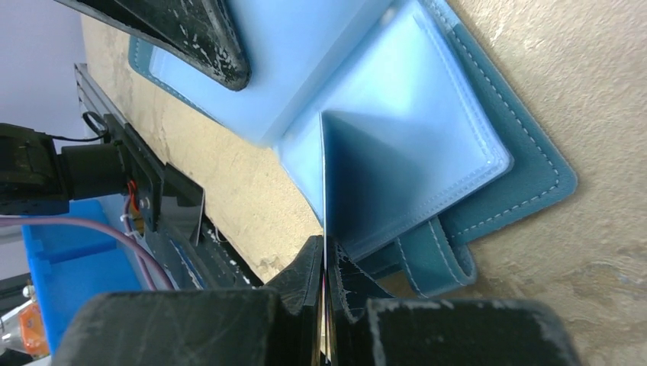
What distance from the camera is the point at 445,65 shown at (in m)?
0.099

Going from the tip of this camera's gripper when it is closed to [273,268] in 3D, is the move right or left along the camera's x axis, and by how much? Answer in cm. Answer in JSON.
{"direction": "left", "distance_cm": 3.5}

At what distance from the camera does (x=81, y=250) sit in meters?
0.516

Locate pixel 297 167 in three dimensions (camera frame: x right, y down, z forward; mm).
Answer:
(-15, -10, 158)

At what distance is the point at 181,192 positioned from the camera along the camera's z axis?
0.998 feet

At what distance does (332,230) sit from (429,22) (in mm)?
87

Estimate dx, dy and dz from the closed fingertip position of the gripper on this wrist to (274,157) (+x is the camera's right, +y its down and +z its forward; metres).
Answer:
(-0.030, -0.044, 0.045)

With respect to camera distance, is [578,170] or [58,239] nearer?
[578,170]

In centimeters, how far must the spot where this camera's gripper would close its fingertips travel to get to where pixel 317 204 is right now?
2.0

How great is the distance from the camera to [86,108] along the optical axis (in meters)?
0.570

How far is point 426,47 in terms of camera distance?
0.101 meters

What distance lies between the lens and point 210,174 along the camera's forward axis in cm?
26.0

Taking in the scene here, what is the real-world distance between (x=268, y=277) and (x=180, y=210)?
13.8 centimetres

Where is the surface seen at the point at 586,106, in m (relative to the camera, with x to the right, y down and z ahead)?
(0.067, -0.021, 0.085)

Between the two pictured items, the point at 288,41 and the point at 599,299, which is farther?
the point at 288,41

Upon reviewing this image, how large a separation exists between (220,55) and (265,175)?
9.2 cm

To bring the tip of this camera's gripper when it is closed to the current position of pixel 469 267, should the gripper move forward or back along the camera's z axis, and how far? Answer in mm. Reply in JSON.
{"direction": "back", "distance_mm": 36}

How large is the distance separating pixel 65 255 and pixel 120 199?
11.8 cm

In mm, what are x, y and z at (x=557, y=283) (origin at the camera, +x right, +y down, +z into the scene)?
(68, 28, 97)

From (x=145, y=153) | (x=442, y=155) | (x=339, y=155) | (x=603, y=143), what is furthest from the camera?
(x=145, y=153)

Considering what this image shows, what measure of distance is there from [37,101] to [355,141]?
67.0 centimetres

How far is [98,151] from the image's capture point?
0.376 meters

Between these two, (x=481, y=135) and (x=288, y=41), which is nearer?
(x=481, y=135)

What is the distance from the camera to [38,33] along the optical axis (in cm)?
51.2

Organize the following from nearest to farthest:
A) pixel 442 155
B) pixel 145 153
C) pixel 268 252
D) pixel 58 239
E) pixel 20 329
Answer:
pixel 442 155 < pixel 268 252 < pixel 145 153 < pixel 58 239 < pixel 20 329

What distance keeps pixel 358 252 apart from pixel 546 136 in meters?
0.078

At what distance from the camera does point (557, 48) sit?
0.087 m
